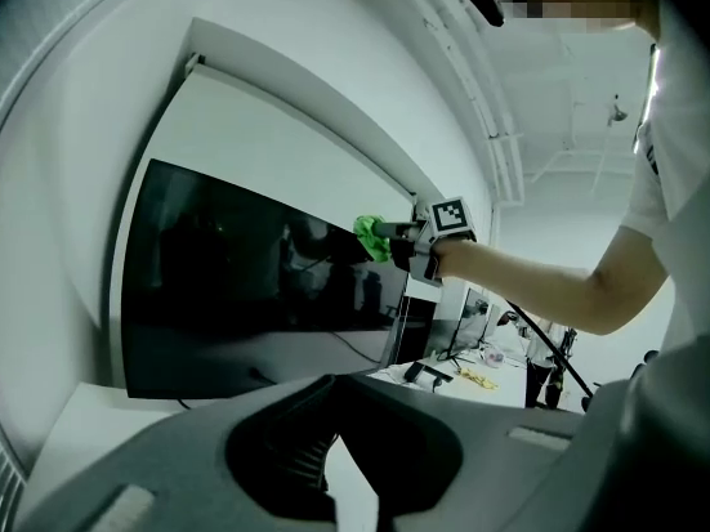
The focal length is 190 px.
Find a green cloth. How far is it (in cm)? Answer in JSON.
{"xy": [378, 246], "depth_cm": 41.6}
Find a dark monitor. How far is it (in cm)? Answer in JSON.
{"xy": [242, 293], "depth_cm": 29.6}
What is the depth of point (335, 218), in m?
0.797
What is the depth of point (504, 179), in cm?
177.6
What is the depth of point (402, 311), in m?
1.289
